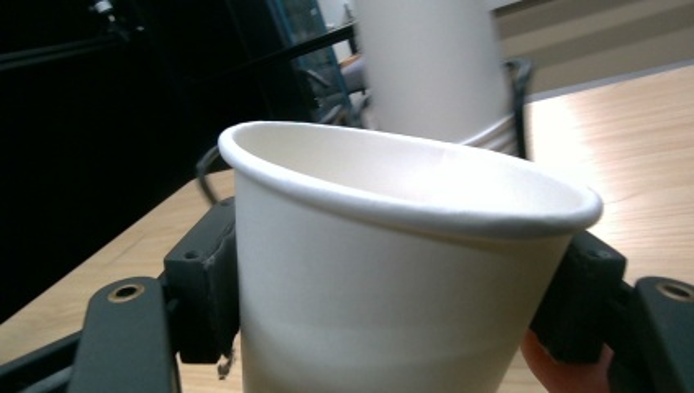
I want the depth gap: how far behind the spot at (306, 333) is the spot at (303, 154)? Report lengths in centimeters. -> 4.4cm.
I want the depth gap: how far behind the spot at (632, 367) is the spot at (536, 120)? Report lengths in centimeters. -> 34.8cm.
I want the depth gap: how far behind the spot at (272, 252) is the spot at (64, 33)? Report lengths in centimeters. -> 102.5cm.
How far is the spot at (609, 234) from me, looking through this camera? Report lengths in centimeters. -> 22.7cm.
